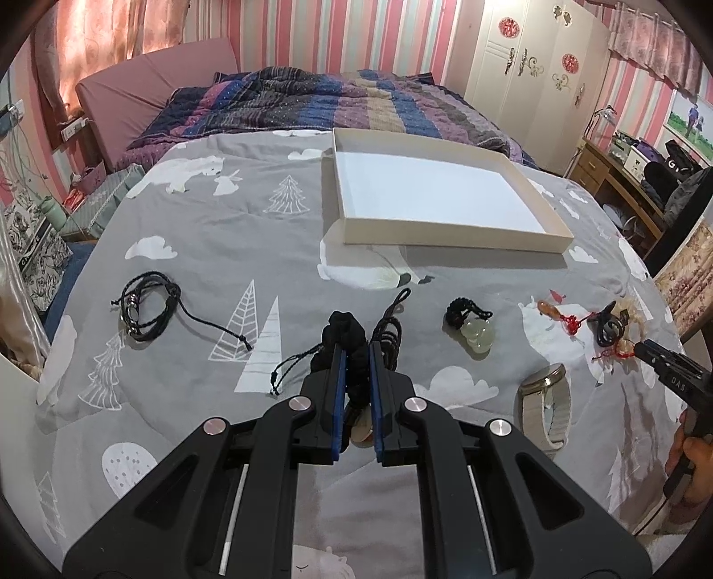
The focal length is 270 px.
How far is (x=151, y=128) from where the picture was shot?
0.998 m

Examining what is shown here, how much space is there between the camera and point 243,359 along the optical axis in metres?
0.189

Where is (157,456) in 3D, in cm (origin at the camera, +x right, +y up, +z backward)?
(-14.2, -12.3, -12.8)

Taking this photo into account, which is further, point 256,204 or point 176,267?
point 256,204

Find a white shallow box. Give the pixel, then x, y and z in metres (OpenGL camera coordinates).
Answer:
(450, 234), at (0.099, 0.052, -0.274)

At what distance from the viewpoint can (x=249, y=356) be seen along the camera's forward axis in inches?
7.50

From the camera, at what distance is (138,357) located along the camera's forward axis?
169 millimetres

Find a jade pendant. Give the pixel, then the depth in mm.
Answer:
(477, 334), 220 mm

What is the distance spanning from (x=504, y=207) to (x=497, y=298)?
195 millimetres

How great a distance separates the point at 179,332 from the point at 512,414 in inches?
11.09

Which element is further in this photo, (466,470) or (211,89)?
(211,89)

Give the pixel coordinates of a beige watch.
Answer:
(546, 405)

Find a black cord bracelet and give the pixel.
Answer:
[142, 307]

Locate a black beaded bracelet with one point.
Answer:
[345, 338]

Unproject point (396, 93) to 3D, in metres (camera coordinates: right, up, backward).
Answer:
(0.268, 1.268, -1.506)

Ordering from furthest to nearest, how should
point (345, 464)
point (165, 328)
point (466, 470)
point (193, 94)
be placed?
point (193, 94) → point (165, 328) → point (345, 464) → point (466, 470)

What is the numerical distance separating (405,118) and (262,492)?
4.744ft

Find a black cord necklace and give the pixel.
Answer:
[387,329]

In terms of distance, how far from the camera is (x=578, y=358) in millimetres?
218

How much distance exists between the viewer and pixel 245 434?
0.070 meters

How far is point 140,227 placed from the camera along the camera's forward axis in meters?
0.257

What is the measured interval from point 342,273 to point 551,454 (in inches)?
9.88

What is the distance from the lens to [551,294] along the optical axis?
10.61 inches
